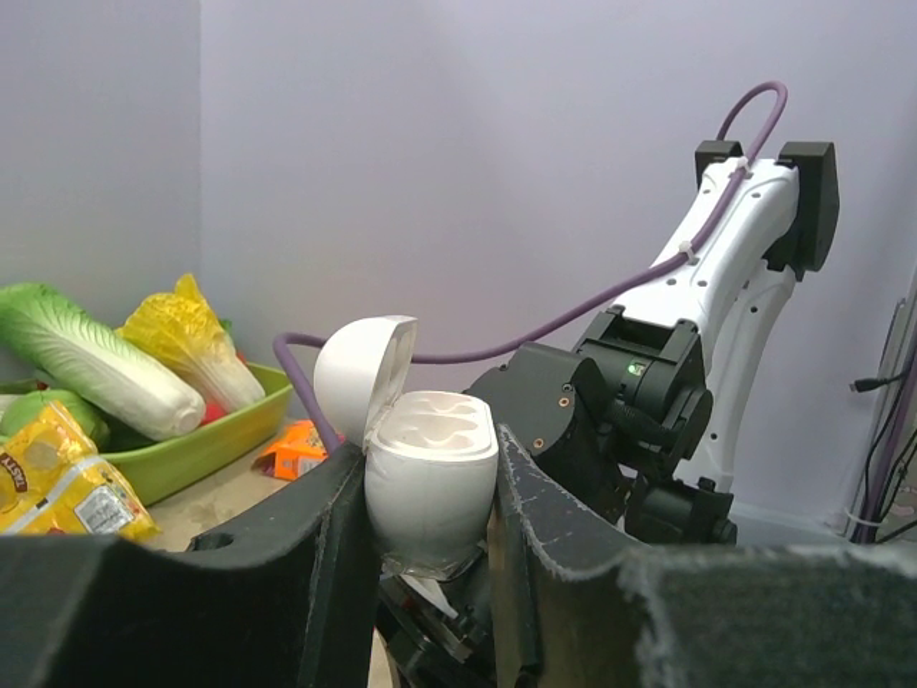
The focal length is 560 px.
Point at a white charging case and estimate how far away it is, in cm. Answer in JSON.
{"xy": [427, 443], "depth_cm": 10.2}
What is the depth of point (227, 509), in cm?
61.7
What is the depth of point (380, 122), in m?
0.796
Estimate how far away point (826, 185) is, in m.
0.410
